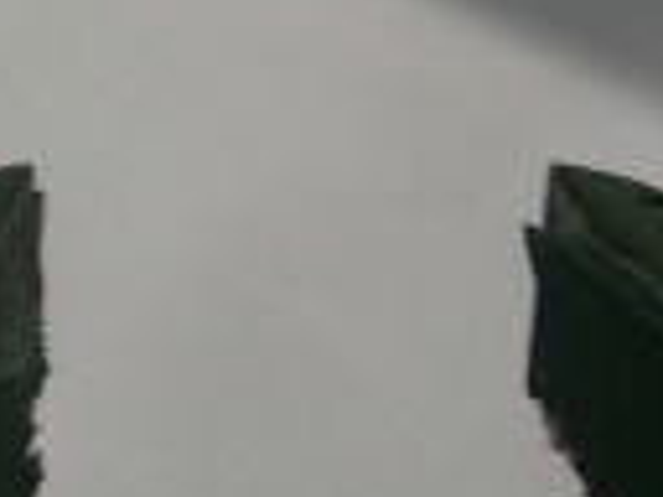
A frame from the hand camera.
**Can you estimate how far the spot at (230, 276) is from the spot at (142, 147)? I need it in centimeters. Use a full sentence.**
The Euclidean distance from the spot at (142, 147) to the spot at (230, 276) measures 3.9 centimeters.

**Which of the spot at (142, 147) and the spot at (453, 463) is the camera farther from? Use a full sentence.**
Of the spot at (142, 147) and the spot at (453, 463), the more remote from the camera is the spot at (142, 147).

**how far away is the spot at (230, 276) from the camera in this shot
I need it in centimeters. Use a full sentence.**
Looking through the camera, the spot at (230, 276) is about 22.0 centimeters away.

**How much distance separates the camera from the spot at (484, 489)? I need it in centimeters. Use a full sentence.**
The scene depth at the spot at (484, 489) is 19.4 centimeters.

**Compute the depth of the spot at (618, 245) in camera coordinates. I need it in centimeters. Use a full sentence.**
The range from the camera to the spot at (618, 245) is 8.9 centimeters.

